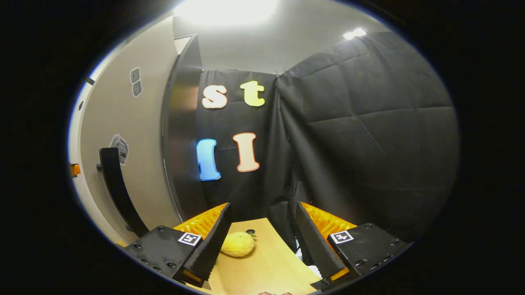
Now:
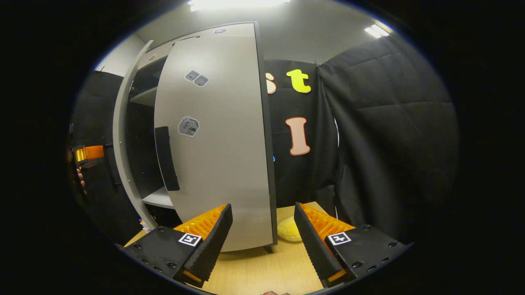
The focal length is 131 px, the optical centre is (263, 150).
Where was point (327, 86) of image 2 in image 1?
[283, 98]
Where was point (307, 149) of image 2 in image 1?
[256, 165]
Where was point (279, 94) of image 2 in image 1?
[229, 108]
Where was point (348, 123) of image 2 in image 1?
[300, 138]
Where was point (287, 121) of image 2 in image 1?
[234, 137]
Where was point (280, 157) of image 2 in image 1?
[227, 174]
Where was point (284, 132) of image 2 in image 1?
[230, 148]
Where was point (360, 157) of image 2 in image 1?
[312, 174]
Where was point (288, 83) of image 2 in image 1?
[240, 96]
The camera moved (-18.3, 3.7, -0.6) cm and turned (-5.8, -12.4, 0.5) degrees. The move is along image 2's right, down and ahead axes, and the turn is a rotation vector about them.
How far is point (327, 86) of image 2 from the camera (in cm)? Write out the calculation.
In image 1: (283, 98)
Lens distortion: too large to triangulate
Depth ≈ 88.1 cm
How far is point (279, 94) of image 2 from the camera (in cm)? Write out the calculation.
In image 1: (229, 108)
Lens distortion: too large to triangulate
Depth ≈ 89.6 cm
